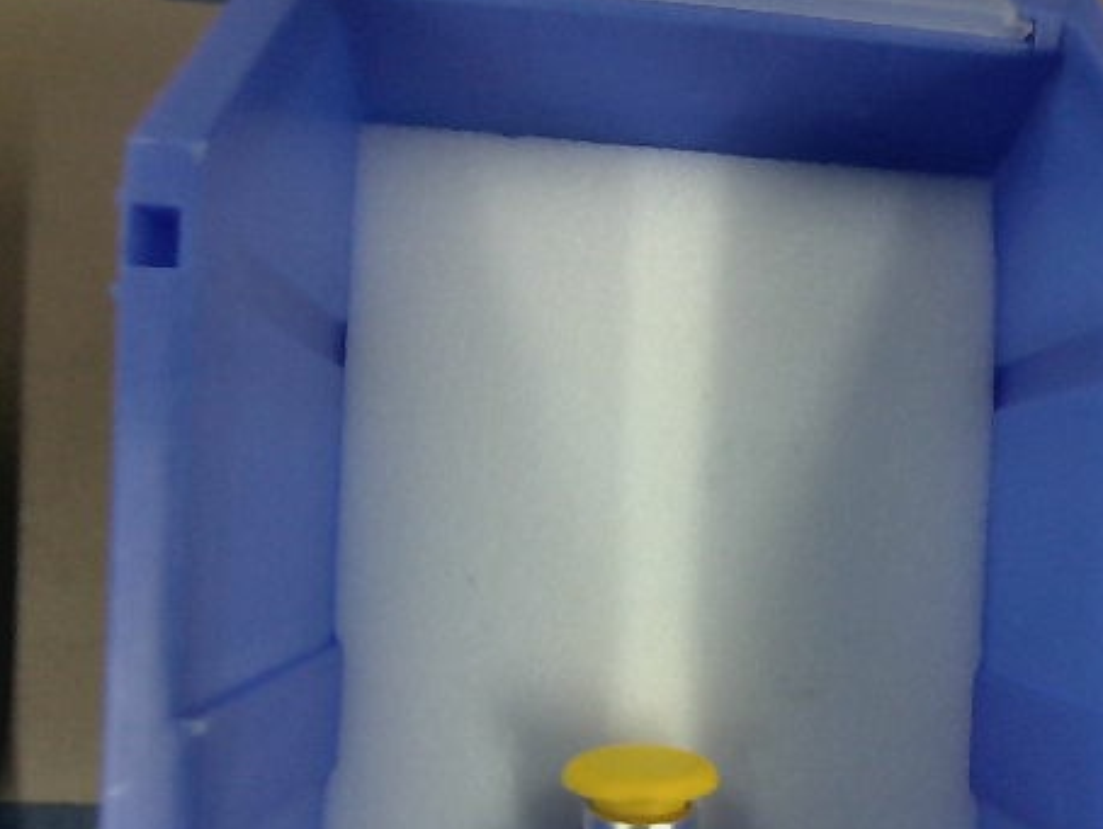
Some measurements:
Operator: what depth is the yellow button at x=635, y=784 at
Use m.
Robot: About 0.275 meters.
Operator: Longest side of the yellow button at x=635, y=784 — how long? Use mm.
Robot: 38 millimeters end to end.
